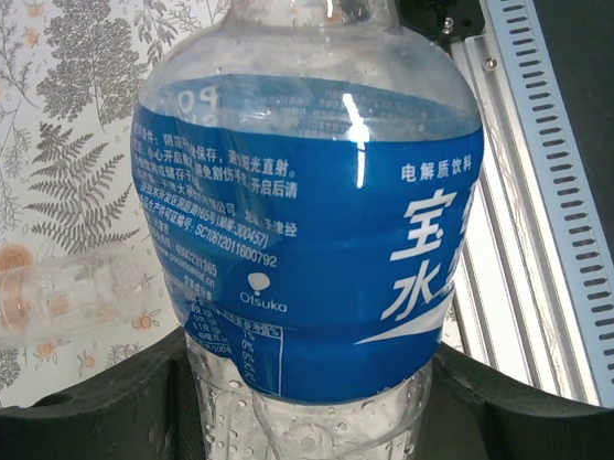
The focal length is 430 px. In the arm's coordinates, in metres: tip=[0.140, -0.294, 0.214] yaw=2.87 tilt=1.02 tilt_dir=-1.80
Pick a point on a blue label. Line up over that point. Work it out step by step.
Blue label: pixel (308, 248)
Where the gripper would land: (305, 320)
Offset right in the picture ≈ 0.008 m
Offset up in the picture ≈ 0.007 m
Picture right, in the arm's axes = (cos(yaw), sin(yaw)) = (cos(2.87), sin(2.87)) = (-0.963, 0.268)
Picture up, in the arm's axes = (-sin(yaw), cos(yaw)) = (-0.268, -0.963)
Move = offset right * picture right + offset up * picture up = 0.008 * (-0.963, 0.268) + 0.007 * (-0.268, -0.963) = (-0.010, -0.005) m
New position = tip + move = (0.140, -0.294) + (-0.010, -0.005) = (0.130, -0.299) m
Length of the move = sqrt((-0.010)^2 + (-0.005)^2) = 0.011 m
Lined up already (within 0.02 m)? 0.011 < 0.02, so yes
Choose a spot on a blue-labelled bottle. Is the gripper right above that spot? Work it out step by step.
Blue-labelled bottle: pixel (308, 137)
Where the gripper would land: (305, 320)
Offset right in the picture ≈ 0.009 m
Offset up in the picture ≈ 0.021 m
Picture right, in the arm's axes = (cos(yaw), sin(yaw)) = (cos(2.87), sin(2.87)) = (-0.963, 0.268)
Picture up, in the arm's axes = (-sin(yaw), cos(yaw)) = (-0.268, -0.963)
Move = offset right * picture right + offset up * picture up = 0.009 * (-0.963, 0.268) + 0.021 * (-0.268, -0.963) = (-0.014, -0.018) m
New position = tip + move = (0.140, -0.294) + (-0.014, -0.018) = (0.126, -0.312) m
Length of the move = sqrt((-0.014)^2 + (-0.018)^2) = 0.023 m
Lined up (within 0.02 m)? 0.023 >= 0.02, so no
